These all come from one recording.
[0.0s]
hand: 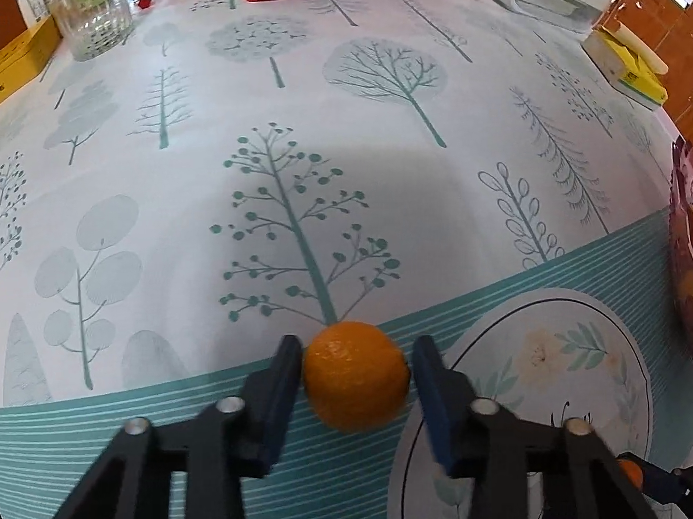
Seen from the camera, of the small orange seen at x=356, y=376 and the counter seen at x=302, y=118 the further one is the counter.
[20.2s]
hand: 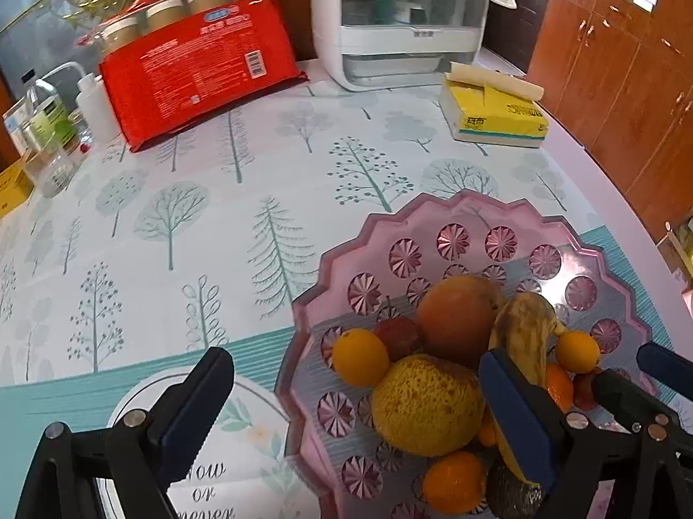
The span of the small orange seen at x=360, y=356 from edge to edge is 1.4in.
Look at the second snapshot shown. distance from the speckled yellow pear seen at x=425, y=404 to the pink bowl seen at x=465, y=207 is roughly 6.1in
